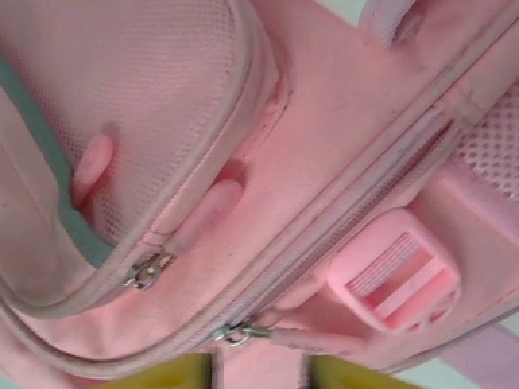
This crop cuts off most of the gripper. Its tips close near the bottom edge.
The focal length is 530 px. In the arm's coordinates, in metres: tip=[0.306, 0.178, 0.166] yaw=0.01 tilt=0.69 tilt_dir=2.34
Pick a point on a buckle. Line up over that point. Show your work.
Buckle: at (394, 277)
Spot straight below the gripper: (392, 301)
Error right in the image ≈ 0.000 m
Error up in the image ≈ 0.007 m
Image right, in the arm's axes = (cos(yaw), sin(yaw)) = (cos(0.01), sin(0.01)) = (1.000, 0.010)
Image up, in the arm's axes = (-sin(yaw), cos(yaw)) = (-0.010, 1.000)
Move = error right × image right + error up × image up = 0.000 × (1.000, 0.010) + 0.007 × (-0.010, 1.000) = (0.000, 0.007) m
Target = tip + move = (0.306, 0.178) + (0.000, 0.007) = (0.306, 0.185) m
Distance to move = √(0.000² + 0.007²) = 0.007 m
Already lined up (within 0.02 m)? 0.007 < 0.02, so yes
